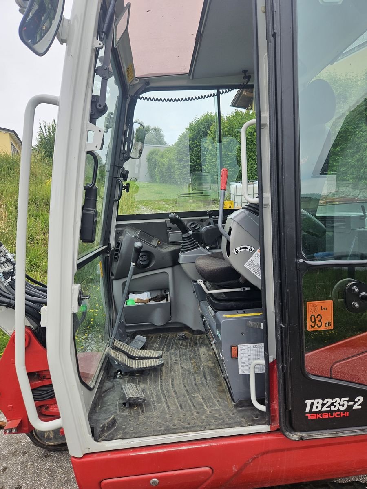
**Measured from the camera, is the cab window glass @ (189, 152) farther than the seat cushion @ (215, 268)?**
yes

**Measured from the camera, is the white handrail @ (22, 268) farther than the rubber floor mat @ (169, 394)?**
no

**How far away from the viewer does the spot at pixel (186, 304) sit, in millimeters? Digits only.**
1839

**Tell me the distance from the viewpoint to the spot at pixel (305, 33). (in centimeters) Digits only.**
88.7

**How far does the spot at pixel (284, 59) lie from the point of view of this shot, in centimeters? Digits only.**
86.5

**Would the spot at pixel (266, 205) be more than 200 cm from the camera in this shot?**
no

